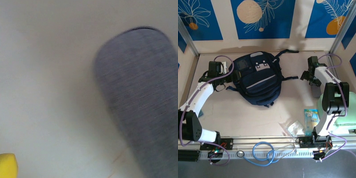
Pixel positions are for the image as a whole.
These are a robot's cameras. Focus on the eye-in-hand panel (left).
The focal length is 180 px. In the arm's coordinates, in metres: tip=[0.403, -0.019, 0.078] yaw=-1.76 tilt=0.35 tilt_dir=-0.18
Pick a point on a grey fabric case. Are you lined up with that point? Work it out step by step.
Grey fabric case: pixel (160, 113)
Going straight down, the gripper lands at: (99, 130)
Error right in the image ≈ 0.052 m
Error up in the image ≈ 0.016 m
Image right, in the arm's axes = (cos(yaw), sin(yaw)) = (cos(-1.76), sin(-1.76)) = (-0.188, -0.982)
Image up, in the arm's axes = (-sin(yaw), cos(yaw)) = (0.982, -0.188)
Move = error right × image right + error up × image up = 0.052 × (-0.188, -0.982) + 0.016 × (0.982, -0.188) = (0.006, -0.054) m
Target = tip + move = (0.403, -0.019) + (0.006, -0.054) = (0.409, -0.073) m
Length of the move = √(0.006² + (-0.054)²) = 0.054 m
Lined up (within 0.02 m)? 0.054 ≥ 0.02, so no
